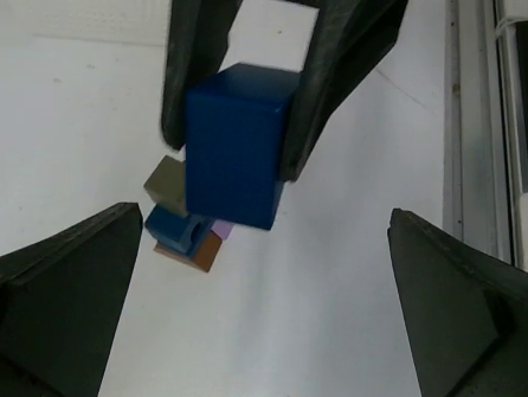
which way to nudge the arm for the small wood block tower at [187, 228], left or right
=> left
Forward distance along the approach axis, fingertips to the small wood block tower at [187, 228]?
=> 0.099 meters
